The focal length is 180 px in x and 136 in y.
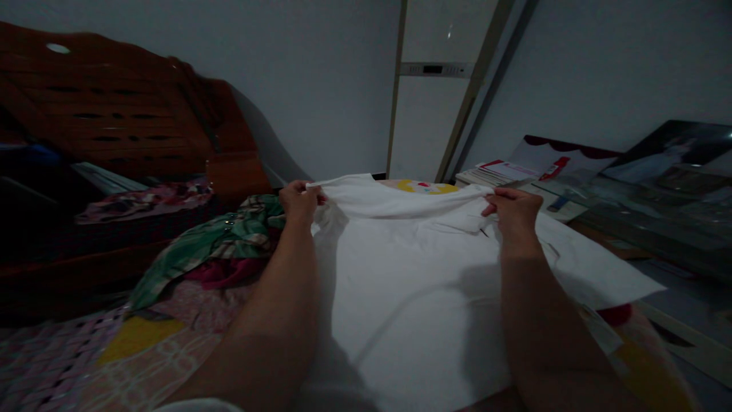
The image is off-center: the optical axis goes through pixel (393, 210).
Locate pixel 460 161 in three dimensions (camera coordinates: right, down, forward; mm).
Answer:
(543, -531, 1457)

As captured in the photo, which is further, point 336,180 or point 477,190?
point 336,180

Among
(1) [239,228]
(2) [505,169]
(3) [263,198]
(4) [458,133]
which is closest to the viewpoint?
(1) [239,228]

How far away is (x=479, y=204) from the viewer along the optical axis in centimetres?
36.5

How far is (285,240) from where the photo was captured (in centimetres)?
28.7

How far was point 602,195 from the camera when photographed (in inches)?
25.50

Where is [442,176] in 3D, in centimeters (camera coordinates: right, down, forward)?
(35.0, -33.0, 129.1)

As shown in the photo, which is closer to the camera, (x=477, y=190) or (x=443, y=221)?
(x=477, y=190)

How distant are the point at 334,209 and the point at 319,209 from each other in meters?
0.033

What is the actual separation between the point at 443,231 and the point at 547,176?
96.8 cm

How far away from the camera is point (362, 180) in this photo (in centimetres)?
40.3

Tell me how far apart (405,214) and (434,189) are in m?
0.271

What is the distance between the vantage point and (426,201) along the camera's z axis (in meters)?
0.392

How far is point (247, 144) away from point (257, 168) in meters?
0.463

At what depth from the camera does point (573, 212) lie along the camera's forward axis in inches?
29.78

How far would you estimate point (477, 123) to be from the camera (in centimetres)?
123.8

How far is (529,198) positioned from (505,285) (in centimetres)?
18.5

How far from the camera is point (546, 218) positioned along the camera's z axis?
1.429ft

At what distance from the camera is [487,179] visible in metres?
0.903

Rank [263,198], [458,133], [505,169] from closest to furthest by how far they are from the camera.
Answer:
[263,198] < [505,169] < [458,133]

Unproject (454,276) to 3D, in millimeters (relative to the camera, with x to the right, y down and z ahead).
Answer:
(112, 157, 331)

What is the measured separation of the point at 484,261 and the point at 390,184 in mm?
473

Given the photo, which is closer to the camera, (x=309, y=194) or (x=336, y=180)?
(x=309, y=194)
